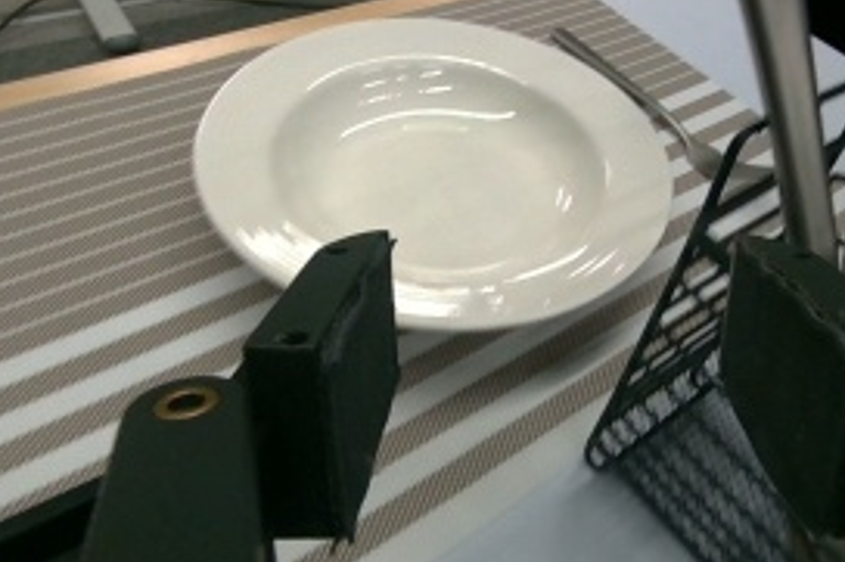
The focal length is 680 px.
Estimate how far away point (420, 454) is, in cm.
24.5
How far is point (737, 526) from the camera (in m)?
0.244
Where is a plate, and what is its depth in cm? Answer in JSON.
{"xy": [436, 163], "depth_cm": 33.4}
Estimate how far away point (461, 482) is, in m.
0.240
